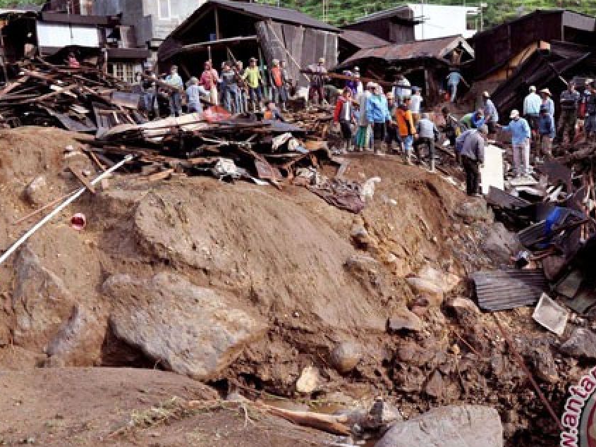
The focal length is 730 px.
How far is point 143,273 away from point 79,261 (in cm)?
102

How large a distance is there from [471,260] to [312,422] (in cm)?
557

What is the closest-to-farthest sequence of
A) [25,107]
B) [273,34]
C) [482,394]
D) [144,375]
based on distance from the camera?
[144,375]
[482,394]
[25,107]
[273,34]

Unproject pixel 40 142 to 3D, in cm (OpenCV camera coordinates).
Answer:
(-453, -142, 1284)

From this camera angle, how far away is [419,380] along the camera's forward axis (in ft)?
34.9

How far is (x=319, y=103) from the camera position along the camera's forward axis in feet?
65.0

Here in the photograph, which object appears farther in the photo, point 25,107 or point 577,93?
point 577,93

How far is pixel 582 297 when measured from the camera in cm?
1206

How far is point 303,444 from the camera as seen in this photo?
23.2 feet

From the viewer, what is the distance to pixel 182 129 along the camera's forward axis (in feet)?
43.5

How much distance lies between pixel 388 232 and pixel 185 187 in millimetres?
3745

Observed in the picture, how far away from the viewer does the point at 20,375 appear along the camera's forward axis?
341 inches

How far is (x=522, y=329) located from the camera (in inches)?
459

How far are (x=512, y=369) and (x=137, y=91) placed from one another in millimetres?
11611

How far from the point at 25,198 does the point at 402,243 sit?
6437mm

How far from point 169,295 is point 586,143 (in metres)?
12.1

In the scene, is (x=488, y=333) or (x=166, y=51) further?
(x=166, y=51)

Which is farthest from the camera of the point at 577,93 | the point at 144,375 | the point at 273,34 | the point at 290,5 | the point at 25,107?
the point at 290,5

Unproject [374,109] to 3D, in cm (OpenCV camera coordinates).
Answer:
(158, -234, 1493)

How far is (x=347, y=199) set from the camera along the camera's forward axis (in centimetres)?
1316

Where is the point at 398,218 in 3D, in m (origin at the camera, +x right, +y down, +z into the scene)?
(1.85, -0.10, 13.42)

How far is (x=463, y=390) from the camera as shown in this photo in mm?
10717
